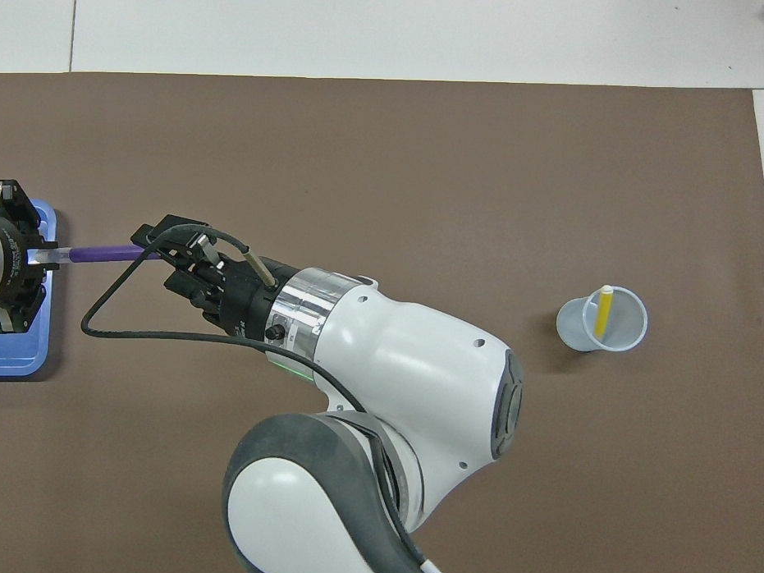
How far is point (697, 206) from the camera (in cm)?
90.5
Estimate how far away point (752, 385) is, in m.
0.866
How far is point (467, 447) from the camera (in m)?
0.358
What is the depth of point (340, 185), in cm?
91.1
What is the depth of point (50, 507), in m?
0.823
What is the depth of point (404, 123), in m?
0.927
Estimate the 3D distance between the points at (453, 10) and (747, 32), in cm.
50.4
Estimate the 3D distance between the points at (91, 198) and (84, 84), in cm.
19.5
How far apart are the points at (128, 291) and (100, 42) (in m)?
0.425
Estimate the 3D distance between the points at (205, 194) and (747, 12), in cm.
97.9
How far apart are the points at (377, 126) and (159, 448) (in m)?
0.617
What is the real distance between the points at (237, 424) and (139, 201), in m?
0.385
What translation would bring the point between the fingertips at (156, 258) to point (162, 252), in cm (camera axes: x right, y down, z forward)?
2.1, -0.1, -6.2
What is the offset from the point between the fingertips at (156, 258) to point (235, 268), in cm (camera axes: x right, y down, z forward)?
9.0, 1.4, -9.2
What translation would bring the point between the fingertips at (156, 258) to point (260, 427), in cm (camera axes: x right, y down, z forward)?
11.9, 11.7, -21.1
